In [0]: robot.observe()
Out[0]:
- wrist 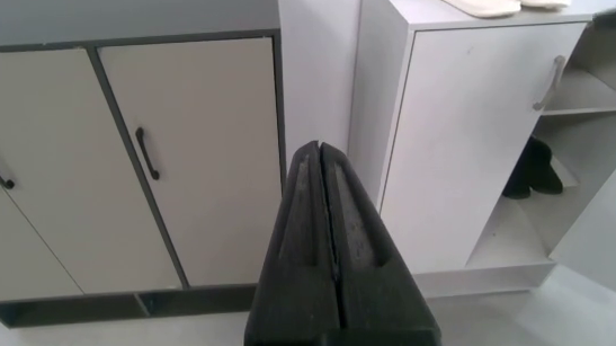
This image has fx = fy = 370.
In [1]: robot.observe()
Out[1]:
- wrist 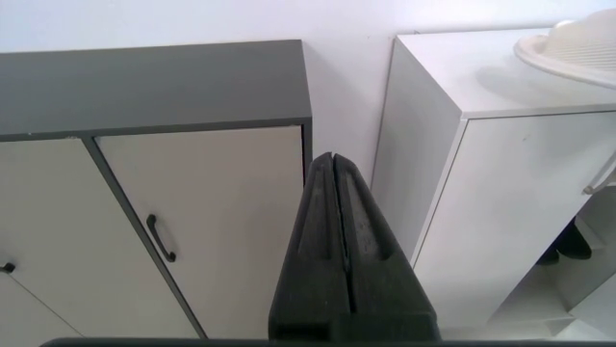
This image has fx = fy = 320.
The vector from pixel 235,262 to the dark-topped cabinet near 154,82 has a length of 25 cm.
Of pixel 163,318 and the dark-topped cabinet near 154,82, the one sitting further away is pixel 163,318.
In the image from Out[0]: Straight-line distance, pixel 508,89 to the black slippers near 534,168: 29 cm.
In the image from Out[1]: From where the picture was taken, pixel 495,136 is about 32 cm away.
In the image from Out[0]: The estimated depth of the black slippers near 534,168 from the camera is 70 cm.
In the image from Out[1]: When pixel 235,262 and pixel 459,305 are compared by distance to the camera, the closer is pixel 235,262.
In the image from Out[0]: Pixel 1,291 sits 65 cm from the camera.
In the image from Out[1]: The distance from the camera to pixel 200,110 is 31 cm.
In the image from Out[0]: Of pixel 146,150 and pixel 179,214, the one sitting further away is pixel 179,214.
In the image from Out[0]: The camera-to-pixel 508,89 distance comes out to 48 cm.
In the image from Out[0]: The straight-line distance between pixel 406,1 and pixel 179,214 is 45 cm.
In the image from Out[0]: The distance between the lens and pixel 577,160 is 69 cm.
